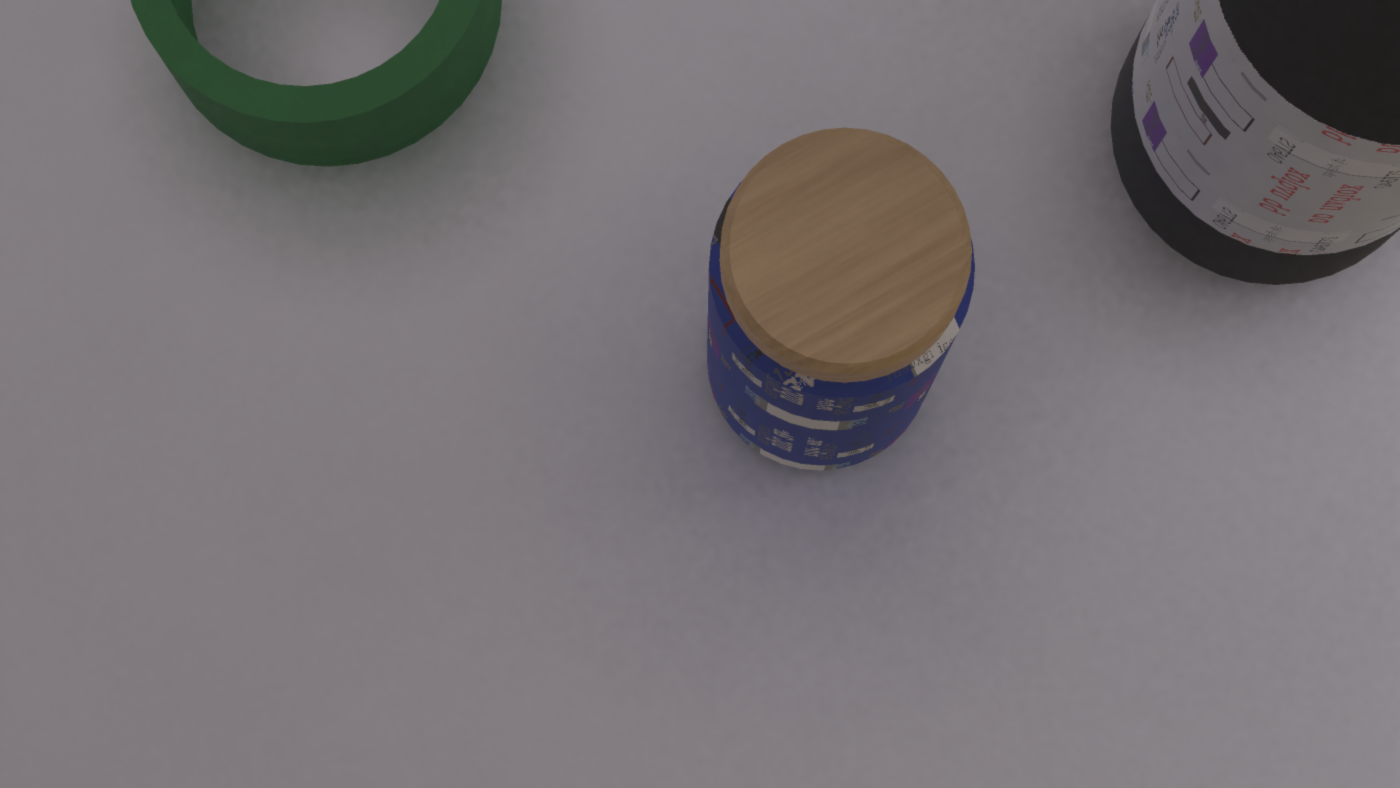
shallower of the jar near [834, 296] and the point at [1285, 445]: the jar near [834, 296]
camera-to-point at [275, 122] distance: 74.0 cm
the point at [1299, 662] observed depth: 76.4 cm
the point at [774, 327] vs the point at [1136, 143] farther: the point at [1136, 143]
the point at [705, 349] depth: 77.8 cm
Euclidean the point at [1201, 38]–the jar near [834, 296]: 10.8 cm
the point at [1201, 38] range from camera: 65.6 cm
